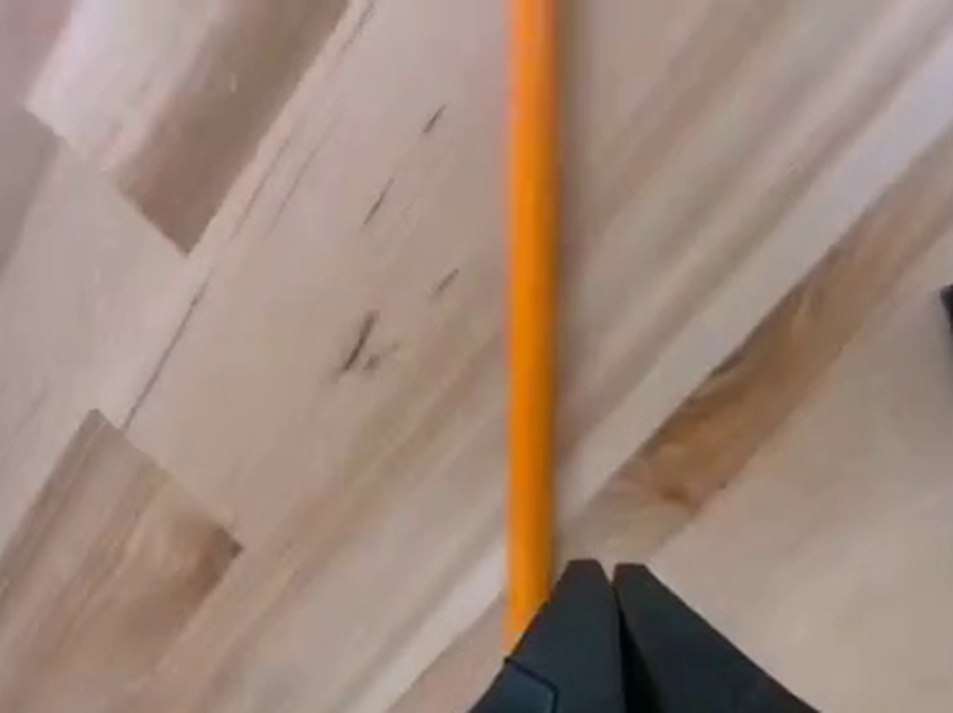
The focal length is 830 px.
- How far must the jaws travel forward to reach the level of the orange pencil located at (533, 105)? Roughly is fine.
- 2 inches.
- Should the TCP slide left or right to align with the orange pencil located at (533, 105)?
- Left.
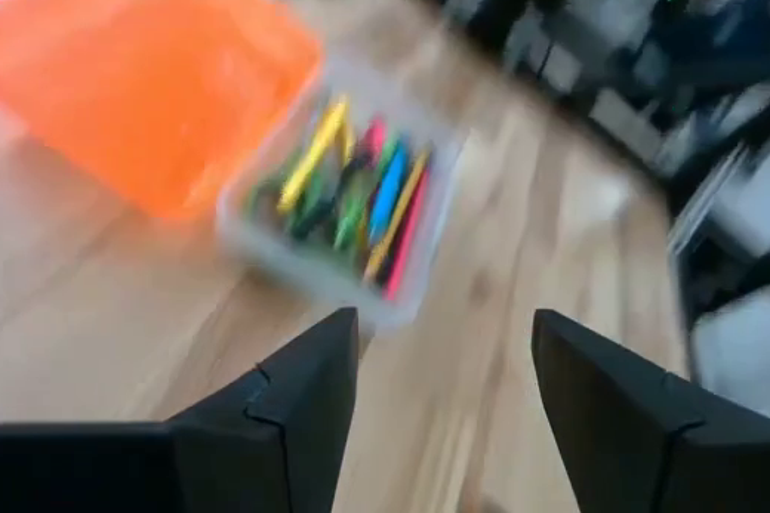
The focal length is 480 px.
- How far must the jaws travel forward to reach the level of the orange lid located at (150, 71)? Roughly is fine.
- 9 inches.
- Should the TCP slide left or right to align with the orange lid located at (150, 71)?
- Left.
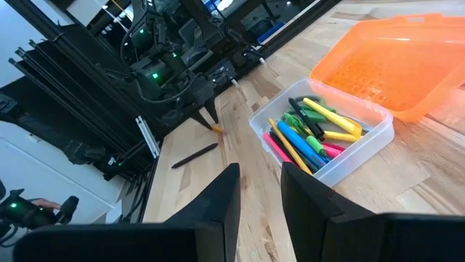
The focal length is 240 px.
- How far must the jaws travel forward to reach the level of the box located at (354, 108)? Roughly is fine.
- 8 inches.
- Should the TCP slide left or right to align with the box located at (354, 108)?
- Right.
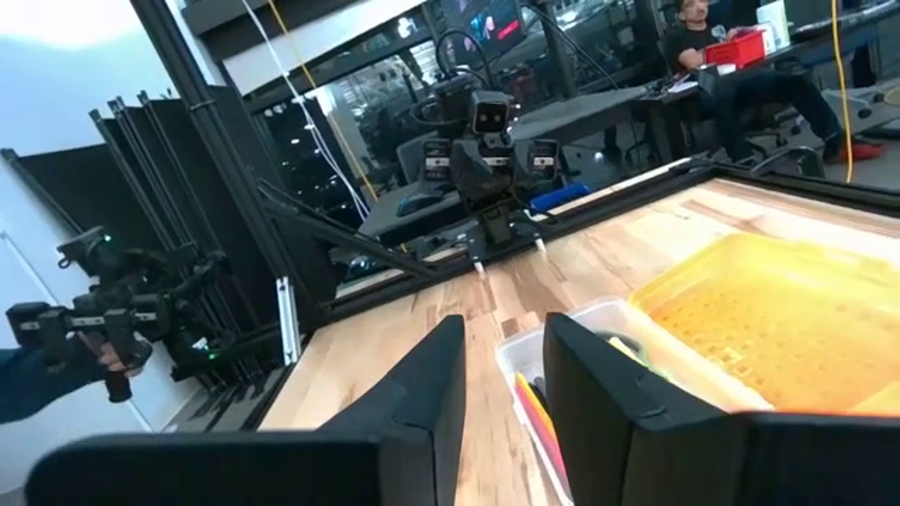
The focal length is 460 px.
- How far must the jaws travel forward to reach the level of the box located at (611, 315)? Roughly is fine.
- 11 inches.
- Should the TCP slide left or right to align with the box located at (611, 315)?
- Right.
